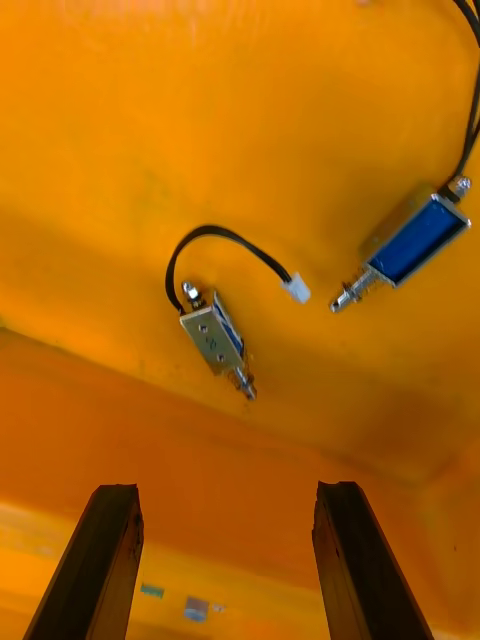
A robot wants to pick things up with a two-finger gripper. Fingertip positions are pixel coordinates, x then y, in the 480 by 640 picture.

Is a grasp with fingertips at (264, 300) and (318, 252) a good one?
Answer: Yes

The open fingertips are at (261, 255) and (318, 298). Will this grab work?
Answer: No

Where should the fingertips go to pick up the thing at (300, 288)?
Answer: [[262, 300], [319, 252]]

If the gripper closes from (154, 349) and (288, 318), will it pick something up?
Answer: Yes

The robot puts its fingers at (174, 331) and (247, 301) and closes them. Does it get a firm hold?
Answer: Yes

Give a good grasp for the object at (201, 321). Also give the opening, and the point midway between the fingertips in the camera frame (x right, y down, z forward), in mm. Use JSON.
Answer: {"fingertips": [[171, 334], [253, 303]], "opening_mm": 36, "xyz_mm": [-7, 4, 154]}

